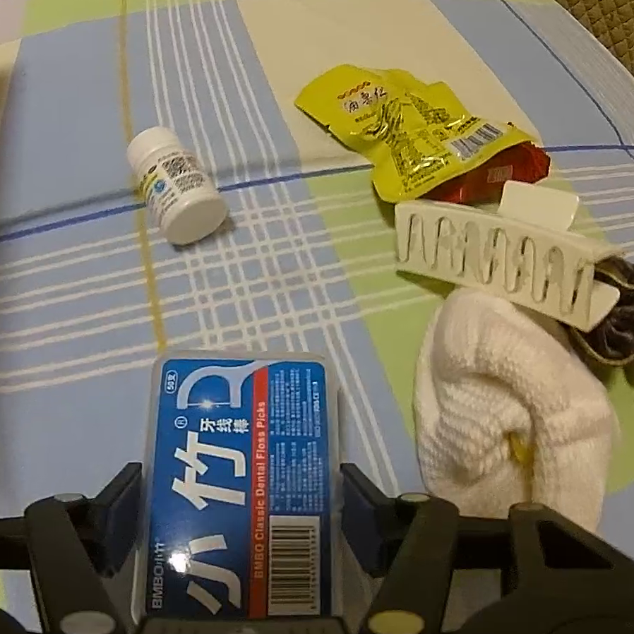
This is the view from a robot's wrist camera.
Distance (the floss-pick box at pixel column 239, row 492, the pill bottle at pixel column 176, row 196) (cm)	11
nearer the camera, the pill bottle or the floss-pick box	floss-pick box
